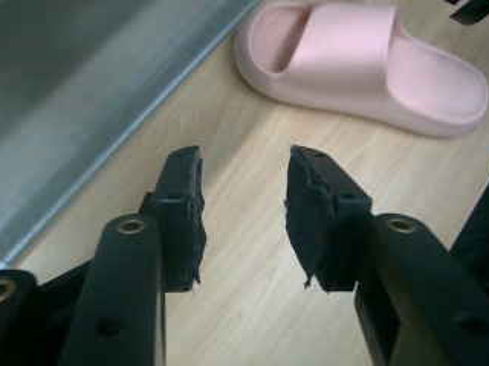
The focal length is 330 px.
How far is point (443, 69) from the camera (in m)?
0.329
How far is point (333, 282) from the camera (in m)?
0.086
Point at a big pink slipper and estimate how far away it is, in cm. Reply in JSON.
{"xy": [329, 57], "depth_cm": 28.2}
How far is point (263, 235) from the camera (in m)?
0.306
